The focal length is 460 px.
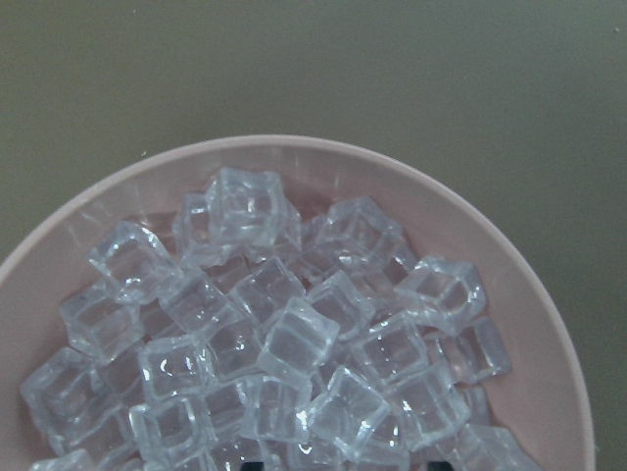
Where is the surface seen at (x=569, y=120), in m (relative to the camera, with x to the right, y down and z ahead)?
(0.147, -0.068, 0.262)

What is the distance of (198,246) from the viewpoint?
0.584ft

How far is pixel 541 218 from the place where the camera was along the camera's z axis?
25.5 cm

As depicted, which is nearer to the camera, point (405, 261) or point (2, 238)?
point (405, 261)

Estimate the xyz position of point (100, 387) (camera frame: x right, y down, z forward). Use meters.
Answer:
(-0.083, 0.058, 0.178)

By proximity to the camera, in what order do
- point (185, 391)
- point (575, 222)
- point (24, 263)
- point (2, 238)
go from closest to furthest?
point (24, 263) → point (185, 391) → point (2, 238) → point (575, 222)

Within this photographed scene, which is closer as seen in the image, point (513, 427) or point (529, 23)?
point (513, 427)

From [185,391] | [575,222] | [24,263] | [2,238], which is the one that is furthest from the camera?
[575,222]

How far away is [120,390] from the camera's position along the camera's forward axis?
0.591 feet

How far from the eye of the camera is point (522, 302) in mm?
171

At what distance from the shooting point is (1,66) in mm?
239

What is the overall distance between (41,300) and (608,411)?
0.279 metres

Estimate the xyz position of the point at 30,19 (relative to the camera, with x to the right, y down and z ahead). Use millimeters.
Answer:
(-152, -117, 243)

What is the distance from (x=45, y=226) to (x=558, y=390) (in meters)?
0.188

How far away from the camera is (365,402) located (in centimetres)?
18.1

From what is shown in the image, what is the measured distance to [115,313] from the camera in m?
0.176

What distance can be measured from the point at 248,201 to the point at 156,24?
14.1 cm

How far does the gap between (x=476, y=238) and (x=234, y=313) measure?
0.099 metres

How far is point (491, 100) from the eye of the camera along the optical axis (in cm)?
25.9

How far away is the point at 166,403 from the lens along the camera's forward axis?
0.587 ft

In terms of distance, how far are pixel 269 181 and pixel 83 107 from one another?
0.132 meters

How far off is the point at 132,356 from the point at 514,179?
21.5 centimetres

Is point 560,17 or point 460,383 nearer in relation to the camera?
point 460,383
